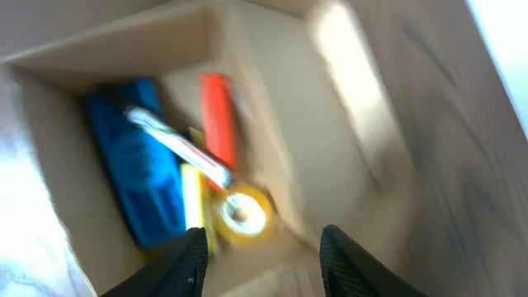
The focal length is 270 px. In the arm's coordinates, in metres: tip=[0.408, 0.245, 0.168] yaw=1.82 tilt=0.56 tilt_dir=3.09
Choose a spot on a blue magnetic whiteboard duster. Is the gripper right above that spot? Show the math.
Blue magnetic whiteboard duster: pixel (143, 168)
Where the gripper would land: (231, 201)
Error right in the image: about -0.077 m
Error up in the image: about 0.030 m
Image right, in the arm's axes = (cos(yaw), sin(yaw)) = (cos(1.82), sin(1.82)) = (-0.247, 0.969)
Image up, in the arm's axes = (-sin(yaw), cos(yaw)) = (-0.969, -0.247)
Move = error right * image right + error up * image up = -0.077 * (-0.247, 0.969) + 0.030 * (-0.969, -0.247) = (-0.010, -0.082) m
Target = tip + move = (0.408, 0.245) + (-0.010, -0.082) = (0.398, 0.163) m
Distance to move = sqrt((-0.010)^2 + (-0.082)^2) = 0.083 m
Lined up (within 0.02 m)? 0.083 >= 0.02, so no
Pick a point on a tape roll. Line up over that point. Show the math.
Tape roll: pixel (244, 209)
Where the gripper would land: (231, 201)
Error right in the image: about 0.012 m
Error up in the image: about -0.008 m
Image right, in the arm's axes = (cos(yaw), sin(yaw)) = (cos(1.82), sin(1.82)) = (-0.247, 0.969)
Image up, in the arm's axes = (-sin(yaw), cos(yaw)) = (-0.969, -0.247)
Move = error right * image right + error up * image up = 0.012 * (-0.247, 0.969) + (-0.008) * (-0.969, -0.247) = (0.005, 0.014) m
Target = tip + move = (0.408, 0.245) + (0.005, 0.014) = (0.413, 0.259) m
Distance to move = sqrt(0.005^2 + 0.014^2) = 0.015 m
Already lined up (within 0.02 m)? 0.015 < 0.02, so yes
